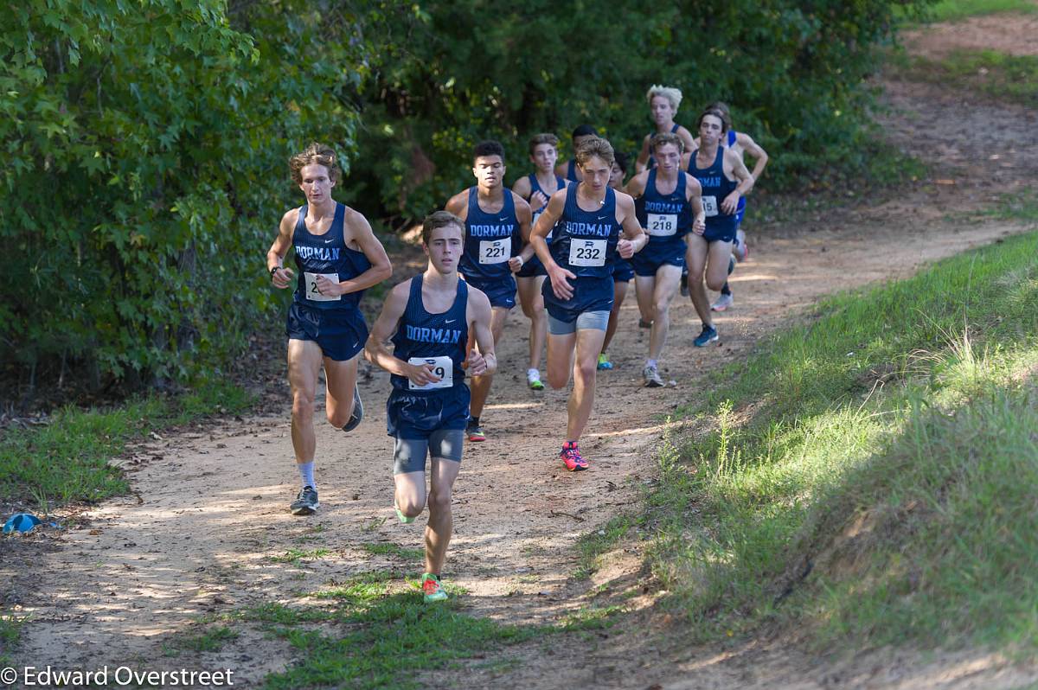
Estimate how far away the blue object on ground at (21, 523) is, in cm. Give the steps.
Endpoints: (3, 524), (41, 523)
True size ≈ 21.9 cm
Apparent size = √((41 − 3)² + (524 − 523)²) = 38 px
Focal length ≈ 2410 px
Distance from the camera = focal length × true size ÷ apparent size = 2410 × 21.9 ÷ 38 = 1388.9 cm
